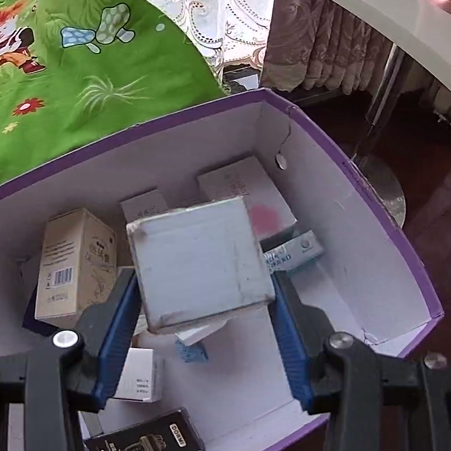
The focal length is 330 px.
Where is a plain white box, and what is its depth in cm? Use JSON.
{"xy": [201, 269], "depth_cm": 11.0}
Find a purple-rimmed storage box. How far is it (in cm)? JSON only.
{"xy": [368, 281], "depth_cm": 24.5}
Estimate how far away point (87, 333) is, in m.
0.082
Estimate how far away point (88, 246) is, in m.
0.262
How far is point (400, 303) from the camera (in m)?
0.208
